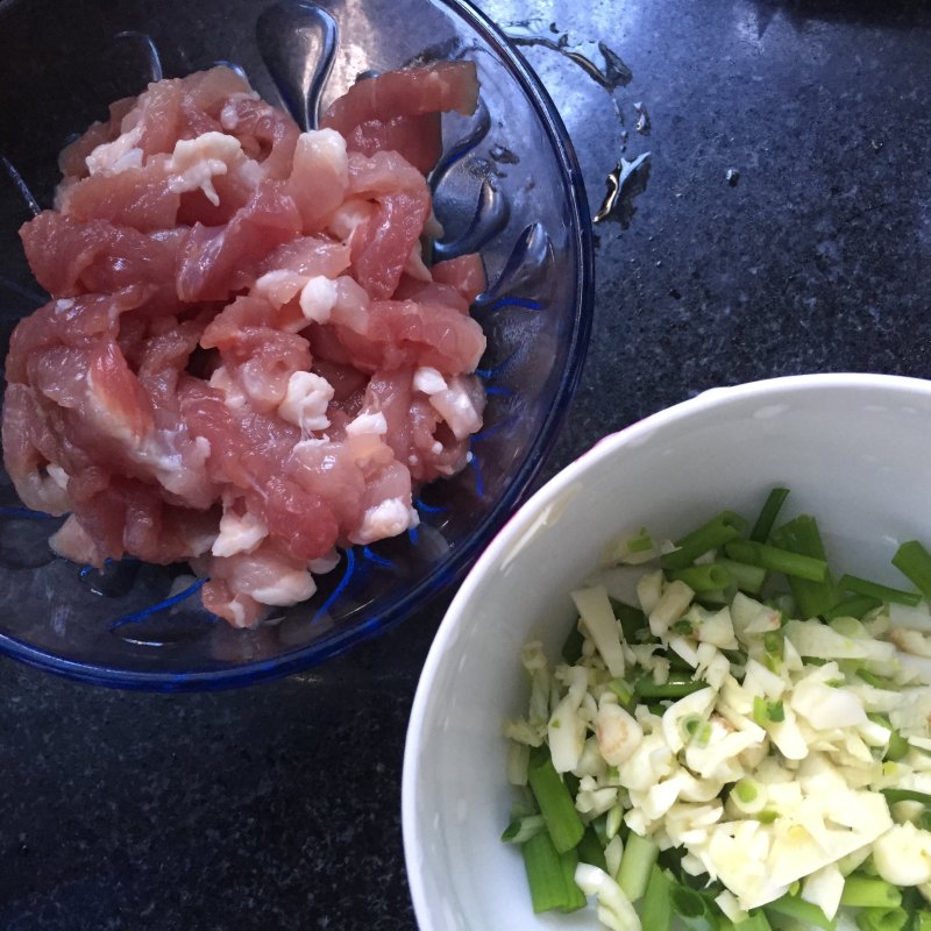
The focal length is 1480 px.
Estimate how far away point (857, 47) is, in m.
0.421
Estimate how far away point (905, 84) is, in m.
0.420
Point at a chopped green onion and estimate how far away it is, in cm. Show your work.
Location: (554, 801)
Endpoints: (535, 750), (571, 847)
Size in the image = sqrt((571 - 535)^2 + (847 - 750)^2) = 103 px
Physical size: about 2.4 cm
Depth = focal length * physical size / size in the image = 1480 * 2.4 / 103 = 34.5 cm
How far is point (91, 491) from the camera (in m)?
0.371
